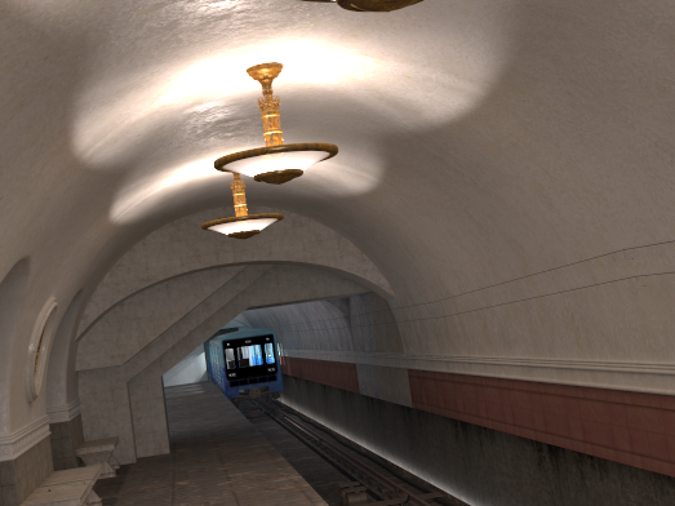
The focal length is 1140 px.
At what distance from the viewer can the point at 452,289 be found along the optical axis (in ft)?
49.8

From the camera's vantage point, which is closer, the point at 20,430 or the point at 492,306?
the point at 20,430

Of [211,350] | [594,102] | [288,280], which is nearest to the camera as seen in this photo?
[594,102]

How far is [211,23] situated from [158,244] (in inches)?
441

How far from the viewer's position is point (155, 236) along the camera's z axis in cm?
1845

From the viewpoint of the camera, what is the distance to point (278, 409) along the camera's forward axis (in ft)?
132

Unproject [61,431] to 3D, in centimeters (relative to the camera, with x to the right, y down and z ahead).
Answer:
(-419, 271, 1747)

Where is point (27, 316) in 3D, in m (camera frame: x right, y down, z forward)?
(-3.24, 0.67, 11.99)

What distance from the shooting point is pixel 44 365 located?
13776 mm

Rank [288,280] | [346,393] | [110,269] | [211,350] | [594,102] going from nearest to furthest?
1. [594,102]
2. [110,269]
3. [288,280]
4. [346,393]
5. [211,350]

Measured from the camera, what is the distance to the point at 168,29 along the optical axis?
724cm

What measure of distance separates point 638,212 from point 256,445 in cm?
1226

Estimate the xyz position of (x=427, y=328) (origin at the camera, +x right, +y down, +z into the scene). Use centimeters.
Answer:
(138, 115, 1750)

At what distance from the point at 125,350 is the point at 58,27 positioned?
13.6 metres

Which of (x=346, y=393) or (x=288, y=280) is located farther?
(x=346, y=393)

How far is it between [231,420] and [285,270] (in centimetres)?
682

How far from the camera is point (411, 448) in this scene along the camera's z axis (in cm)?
2085

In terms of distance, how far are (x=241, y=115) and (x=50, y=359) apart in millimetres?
7839

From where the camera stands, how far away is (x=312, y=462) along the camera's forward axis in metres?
26.1

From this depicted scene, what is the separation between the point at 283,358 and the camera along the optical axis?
4302 centimetres

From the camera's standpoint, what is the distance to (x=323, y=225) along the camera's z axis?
18.8 m

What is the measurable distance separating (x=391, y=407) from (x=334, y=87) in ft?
42.8

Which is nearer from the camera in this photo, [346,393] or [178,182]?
[178,182]
